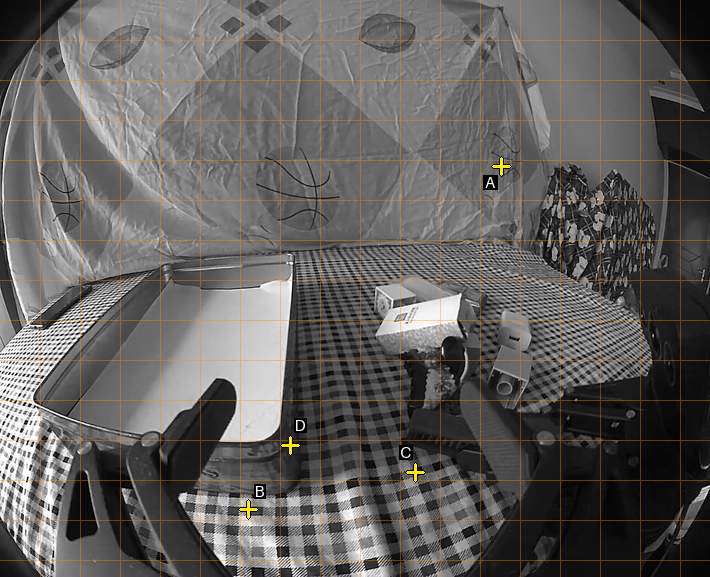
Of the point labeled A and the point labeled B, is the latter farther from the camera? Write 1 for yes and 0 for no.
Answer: 0
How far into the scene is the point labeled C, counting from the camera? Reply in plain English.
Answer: The depth is 5.3 inches.
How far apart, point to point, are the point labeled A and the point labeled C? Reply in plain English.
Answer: Best guess: 28.3 inches.
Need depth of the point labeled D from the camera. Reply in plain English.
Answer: Maybe 4.7 inches.
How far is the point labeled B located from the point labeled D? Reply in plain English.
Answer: ~1.9 inches
